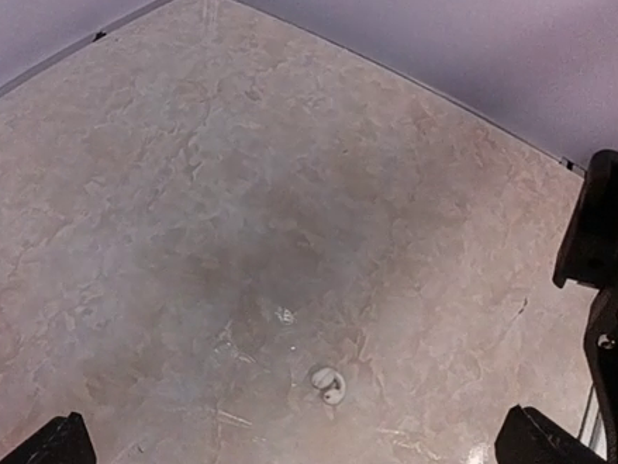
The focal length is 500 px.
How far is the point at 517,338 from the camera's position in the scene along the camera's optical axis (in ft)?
1.389

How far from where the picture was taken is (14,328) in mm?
346

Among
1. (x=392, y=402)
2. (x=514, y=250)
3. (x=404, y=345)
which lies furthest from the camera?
(x=514, y=250)

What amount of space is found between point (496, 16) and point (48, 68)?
0.588 meters

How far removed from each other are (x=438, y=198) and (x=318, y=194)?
12.9cm

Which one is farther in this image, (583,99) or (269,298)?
(583,99)

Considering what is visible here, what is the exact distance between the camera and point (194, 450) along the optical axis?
12.69 inches

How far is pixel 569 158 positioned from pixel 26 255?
696mm

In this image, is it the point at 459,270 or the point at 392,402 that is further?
the point at 459,270

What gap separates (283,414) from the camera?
1.154 ft

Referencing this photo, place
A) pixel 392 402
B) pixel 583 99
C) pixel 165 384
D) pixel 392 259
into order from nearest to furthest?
pixel 165 384 → pixel 392 402 → pixel 392 259 → pixel 583 99

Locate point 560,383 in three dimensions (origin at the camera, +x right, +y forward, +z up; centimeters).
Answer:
(22.9, 40.1, -14.0)

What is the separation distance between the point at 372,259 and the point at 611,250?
31.5 cm

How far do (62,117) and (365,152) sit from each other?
0.338 meters

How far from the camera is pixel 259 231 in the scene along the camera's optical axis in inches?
17.67

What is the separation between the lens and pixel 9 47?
50.7cm

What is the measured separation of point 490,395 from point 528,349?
2.56 inches

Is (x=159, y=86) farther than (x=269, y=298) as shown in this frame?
Yes

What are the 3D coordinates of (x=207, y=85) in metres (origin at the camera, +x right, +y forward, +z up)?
(-0.120, 0.562, 0.173)

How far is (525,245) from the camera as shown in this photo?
0.494m

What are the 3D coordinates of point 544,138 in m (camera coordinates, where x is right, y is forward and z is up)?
(0.344, 0.663, 0.132)

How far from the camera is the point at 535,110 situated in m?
0.643

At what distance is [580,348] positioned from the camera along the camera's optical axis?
0.426 m
